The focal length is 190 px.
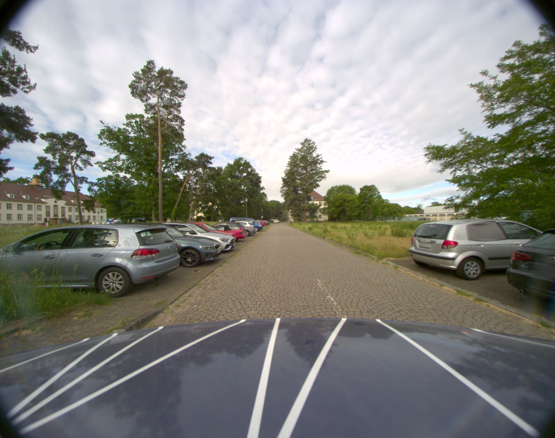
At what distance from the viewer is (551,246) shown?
327cm

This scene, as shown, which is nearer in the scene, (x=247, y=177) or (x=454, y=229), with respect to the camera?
(x=454, y=229)

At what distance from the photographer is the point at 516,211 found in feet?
22.4

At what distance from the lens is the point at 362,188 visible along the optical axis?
191ft

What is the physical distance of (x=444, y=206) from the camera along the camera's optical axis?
1000cm

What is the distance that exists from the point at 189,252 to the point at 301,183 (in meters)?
60.0

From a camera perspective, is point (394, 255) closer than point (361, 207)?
Yes

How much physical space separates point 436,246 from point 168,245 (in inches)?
275

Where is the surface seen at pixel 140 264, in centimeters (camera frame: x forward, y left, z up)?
(404, 286, -89)

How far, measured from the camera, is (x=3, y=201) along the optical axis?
68.1 m

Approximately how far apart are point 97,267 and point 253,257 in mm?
5571

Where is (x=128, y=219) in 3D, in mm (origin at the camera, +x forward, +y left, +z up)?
(63610, 48935, 401)

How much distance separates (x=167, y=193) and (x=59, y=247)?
50.8 meters

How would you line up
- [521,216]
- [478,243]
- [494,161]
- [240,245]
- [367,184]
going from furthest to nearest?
[367,184], [240,245], [494,161], [521,216], [478,243]

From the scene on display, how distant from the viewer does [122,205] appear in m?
67.2

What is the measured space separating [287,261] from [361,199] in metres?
56.2

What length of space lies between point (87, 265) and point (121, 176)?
260ft

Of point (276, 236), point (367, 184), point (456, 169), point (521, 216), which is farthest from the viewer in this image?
point (367, 184)

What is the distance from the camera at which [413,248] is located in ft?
19.9

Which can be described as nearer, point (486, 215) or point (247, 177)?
point (486, 215)

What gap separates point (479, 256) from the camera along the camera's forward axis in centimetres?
471

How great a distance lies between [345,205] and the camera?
226 feet

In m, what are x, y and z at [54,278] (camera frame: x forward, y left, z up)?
(3.73, 4.28, -1.10)
